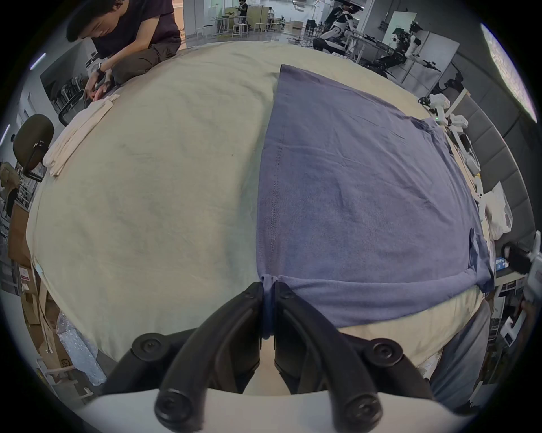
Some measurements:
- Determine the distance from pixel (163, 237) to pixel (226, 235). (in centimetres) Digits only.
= 6.1
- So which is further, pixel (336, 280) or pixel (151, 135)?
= pixel (151, 135)
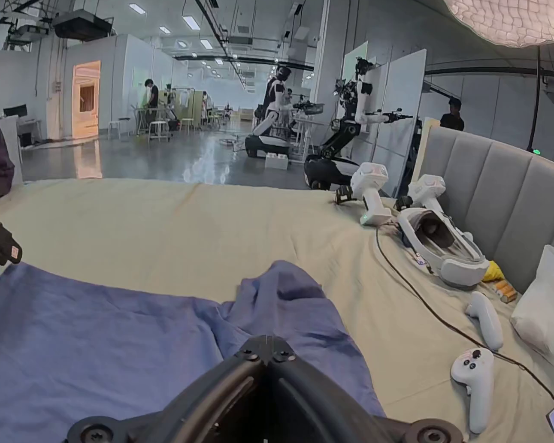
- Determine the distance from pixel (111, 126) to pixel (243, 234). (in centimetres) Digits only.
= 657.9
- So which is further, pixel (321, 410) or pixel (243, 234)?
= pixel (243, 234)
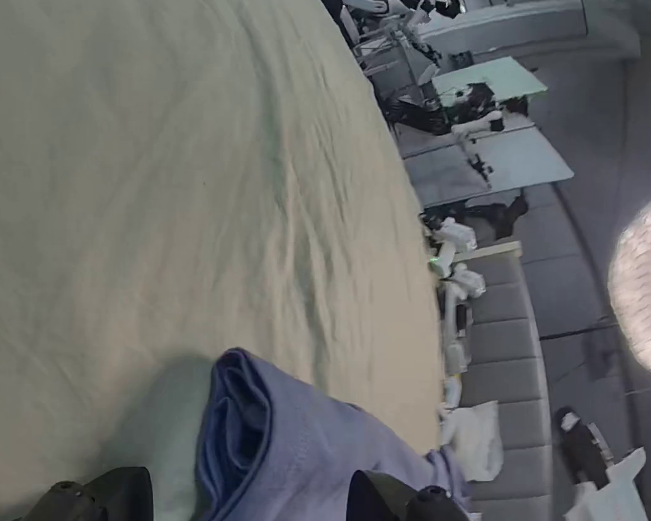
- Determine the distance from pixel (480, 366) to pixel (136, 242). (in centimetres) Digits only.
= 130.8
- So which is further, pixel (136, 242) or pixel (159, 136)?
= pixel (159, 136)
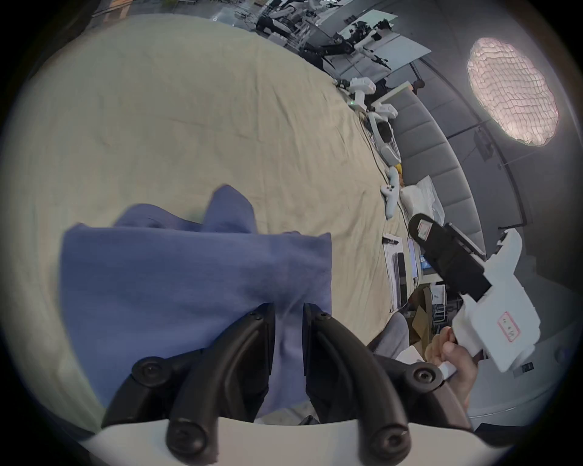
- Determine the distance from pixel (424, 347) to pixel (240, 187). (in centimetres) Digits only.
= 168.5
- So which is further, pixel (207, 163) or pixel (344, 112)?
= pixel (344, 112)
